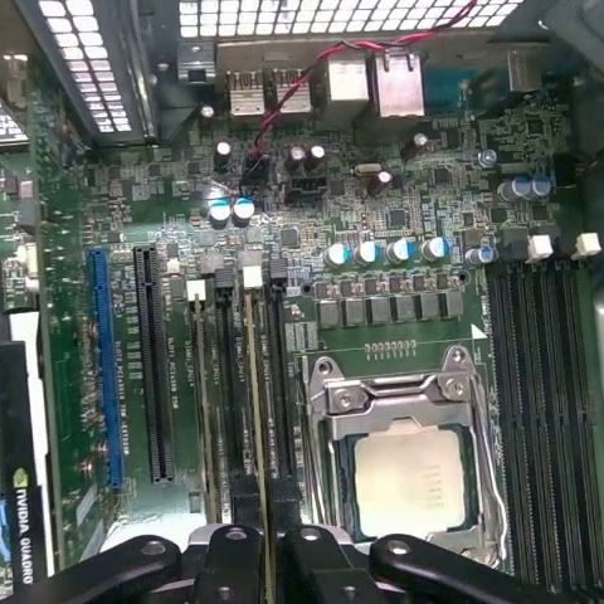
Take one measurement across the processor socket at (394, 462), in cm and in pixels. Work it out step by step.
True span ≈ 7.5 cm
Edge pixels: (310, 469), (491, 454)
Apparent span = √((491 - 310)² + (469 - 454)²) = 182 px
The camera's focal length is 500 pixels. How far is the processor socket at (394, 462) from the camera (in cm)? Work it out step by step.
Distance = focal length × true span / apparent span = 500 × 7.5 / 182 = 20.6 cm
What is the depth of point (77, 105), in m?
0.160
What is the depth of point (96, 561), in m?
0.098
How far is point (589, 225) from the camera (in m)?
0.210
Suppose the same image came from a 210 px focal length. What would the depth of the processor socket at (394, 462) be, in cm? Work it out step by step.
Distance = focal length × true span / apparent span = 210 × 7.5 / 182 = 8.7 cm
